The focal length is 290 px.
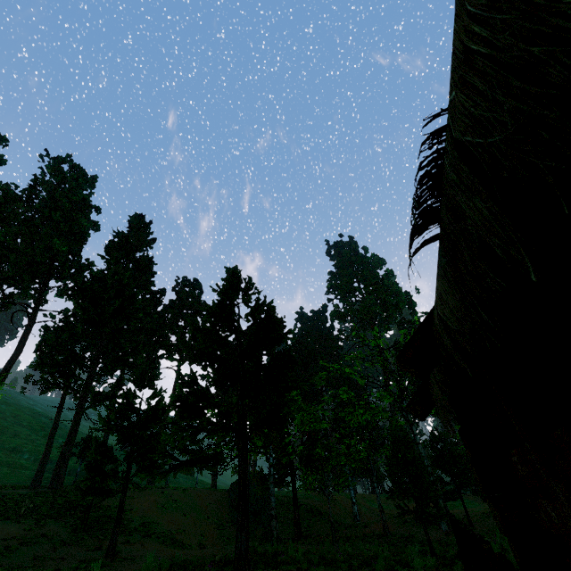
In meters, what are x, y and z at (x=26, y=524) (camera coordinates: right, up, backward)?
(-14.72, -13.56, -16.22)

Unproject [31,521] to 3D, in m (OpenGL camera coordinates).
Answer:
(-14.78, -13.74, -16.62)

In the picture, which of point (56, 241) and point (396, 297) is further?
point (396, 297)

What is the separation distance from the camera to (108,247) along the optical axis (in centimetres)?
3653

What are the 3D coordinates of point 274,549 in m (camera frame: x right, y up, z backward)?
(-0.34, -7.94, -8.59)

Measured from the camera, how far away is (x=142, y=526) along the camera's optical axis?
1798 cm

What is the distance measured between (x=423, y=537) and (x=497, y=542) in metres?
10.8

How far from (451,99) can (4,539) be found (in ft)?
76.9

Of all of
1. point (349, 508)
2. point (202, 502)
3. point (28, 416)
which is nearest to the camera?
point (202, 502)

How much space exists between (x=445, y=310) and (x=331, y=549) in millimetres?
9158

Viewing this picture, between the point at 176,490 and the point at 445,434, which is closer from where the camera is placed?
the point at 176,490

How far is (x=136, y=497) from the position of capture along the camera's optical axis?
71.8ft

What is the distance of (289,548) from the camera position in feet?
24.9

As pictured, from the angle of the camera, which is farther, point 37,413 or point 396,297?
point 37,413

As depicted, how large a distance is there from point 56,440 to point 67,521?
4334cm

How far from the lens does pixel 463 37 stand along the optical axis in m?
0.86

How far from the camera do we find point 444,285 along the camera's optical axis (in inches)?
71.3

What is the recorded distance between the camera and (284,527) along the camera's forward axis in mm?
24766

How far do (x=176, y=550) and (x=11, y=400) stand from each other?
76.6 meters

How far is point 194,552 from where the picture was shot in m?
14.7

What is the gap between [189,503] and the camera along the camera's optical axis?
22.3 m

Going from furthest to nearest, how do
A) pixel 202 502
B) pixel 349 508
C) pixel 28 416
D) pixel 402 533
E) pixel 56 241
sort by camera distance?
pixel 28 416 → pixel 349 508 → pixel 56 241 → pixel 202 502 → pixel 402 533

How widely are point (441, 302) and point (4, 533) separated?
23958mm
